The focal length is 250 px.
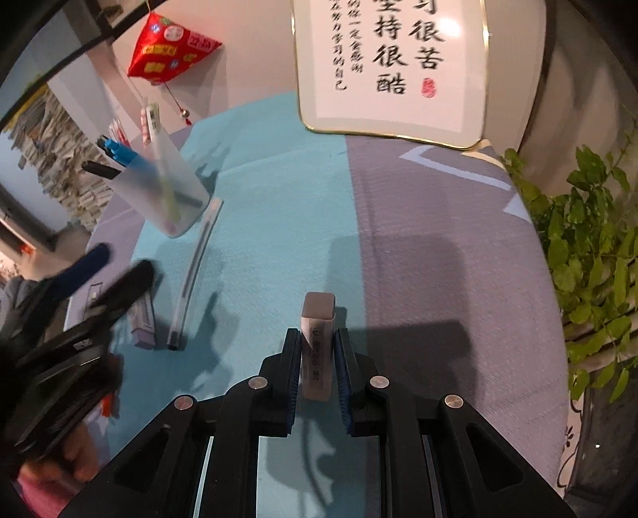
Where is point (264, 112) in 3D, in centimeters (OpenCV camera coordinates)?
(-7.5, -23.1, 29.6)

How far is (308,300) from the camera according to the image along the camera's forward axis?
5.11 inches

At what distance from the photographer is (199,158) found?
28.0 cm

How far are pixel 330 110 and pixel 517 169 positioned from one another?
1.391 feet

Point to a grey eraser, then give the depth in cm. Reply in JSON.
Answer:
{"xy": [316, 322], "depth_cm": 12.0}

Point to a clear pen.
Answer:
(190, 275)

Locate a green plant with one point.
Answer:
[590,254]

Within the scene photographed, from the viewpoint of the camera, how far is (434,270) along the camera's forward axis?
5.92 inches

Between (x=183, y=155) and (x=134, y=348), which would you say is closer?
(x=134, y=348)

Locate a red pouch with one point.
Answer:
(171, 48)

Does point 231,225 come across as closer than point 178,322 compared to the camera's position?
No

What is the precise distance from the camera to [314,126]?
234 mm

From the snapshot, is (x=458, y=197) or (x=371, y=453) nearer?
(x=371, y=453)

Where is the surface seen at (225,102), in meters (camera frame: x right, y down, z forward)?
(-0.238, -0.440, 0.495)

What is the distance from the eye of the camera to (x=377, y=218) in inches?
6.96

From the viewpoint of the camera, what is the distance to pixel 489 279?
0.451 ft

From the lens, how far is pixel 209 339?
0.163 metres

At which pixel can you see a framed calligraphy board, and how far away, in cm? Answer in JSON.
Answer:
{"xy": [395, 67], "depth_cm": 16.1}

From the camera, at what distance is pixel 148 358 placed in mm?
167

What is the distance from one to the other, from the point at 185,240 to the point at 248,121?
20.2 cm

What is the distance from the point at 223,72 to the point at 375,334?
2.085 feet

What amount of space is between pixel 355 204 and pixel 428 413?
0.515 feet

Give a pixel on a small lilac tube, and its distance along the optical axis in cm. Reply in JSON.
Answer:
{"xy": [144, 319], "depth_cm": 16.8}
